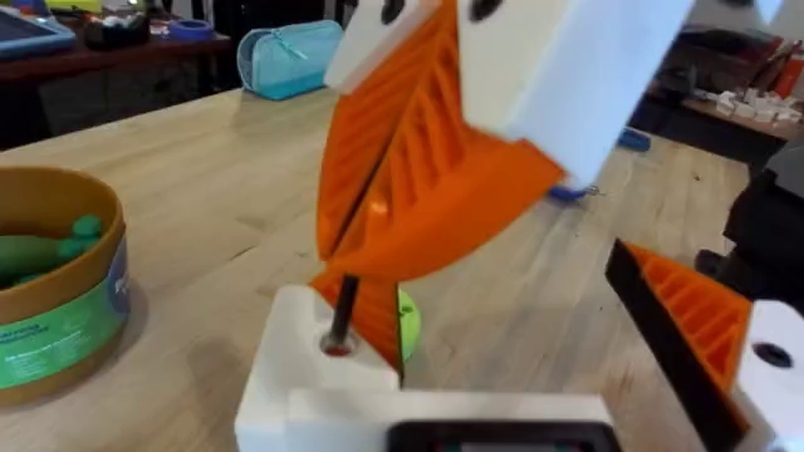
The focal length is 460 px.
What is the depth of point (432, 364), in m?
0.349
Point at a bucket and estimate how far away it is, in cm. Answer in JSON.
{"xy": [57, 308], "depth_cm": 24.8}
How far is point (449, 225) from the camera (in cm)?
12.2
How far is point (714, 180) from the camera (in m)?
0.718
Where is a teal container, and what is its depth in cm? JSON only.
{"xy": [287, 57], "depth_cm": 72.8}
